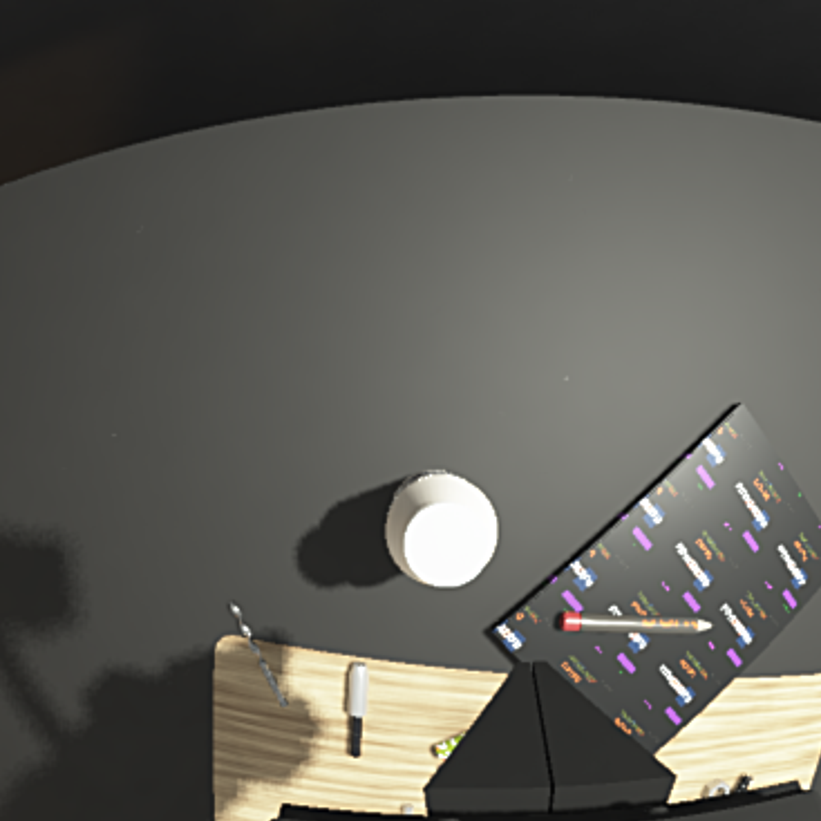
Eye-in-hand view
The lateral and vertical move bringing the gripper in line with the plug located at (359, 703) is 8 cm left and 14 cm down.
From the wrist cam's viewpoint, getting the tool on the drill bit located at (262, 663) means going down.
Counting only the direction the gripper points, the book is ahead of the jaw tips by 17 cm.
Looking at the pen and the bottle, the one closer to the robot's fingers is the bottle.
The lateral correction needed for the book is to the right.
